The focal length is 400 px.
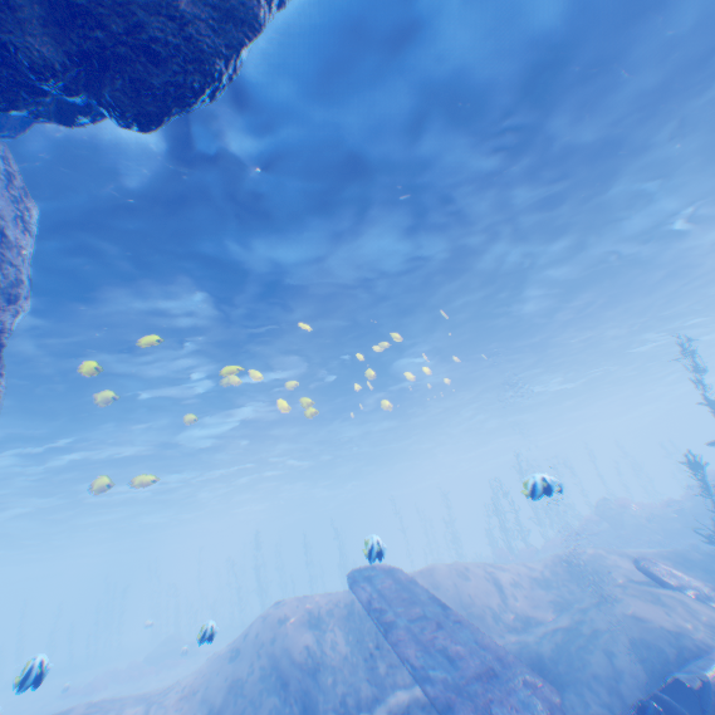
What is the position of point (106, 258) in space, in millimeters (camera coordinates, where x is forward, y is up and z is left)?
(10623, 2700, 6811)

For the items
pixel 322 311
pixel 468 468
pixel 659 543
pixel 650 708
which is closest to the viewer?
pixel 650 708

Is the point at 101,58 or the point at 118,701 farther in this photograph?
the point at 118,701

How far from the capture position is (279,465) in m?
38.2

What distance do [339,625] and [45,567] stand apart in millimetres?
77453

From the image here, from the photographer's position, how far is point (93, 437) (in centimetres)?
2159

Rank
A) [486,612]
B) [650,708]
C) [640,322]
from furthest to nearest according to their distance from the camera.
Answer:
[640,322] → [486,612] → [650,708]

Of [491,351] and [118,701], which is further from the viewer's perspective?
[491,351]

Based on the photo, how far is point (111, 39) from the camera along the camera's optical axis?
399cm

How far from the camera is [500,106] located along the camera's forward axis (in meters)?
9.40

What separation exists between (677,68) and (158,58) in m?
11.9

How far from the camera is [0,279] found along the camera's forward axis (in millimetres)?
6787

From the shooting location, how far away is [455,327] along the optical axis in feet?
65.1

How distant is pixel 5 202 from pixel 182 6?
5249mm

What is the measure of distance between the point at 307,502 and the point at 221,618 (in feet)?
71.6

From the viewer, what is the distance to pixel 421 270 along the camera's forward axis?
48.4ft

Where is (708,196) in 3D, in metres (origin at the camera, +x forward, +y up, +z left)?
(14.89, 5.91, -12.83)

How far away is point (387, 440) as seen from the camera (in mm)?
39358

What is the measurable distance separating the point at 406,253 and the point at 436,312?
4.98 metres

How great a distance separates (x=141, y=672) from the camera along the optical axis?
2712 cm

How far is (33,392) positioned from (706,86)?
24.2m

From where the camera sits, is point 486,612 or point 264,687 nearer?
point 264,687

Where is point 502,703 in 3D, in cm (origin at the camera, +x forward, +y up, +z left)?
(828, -683, -285)
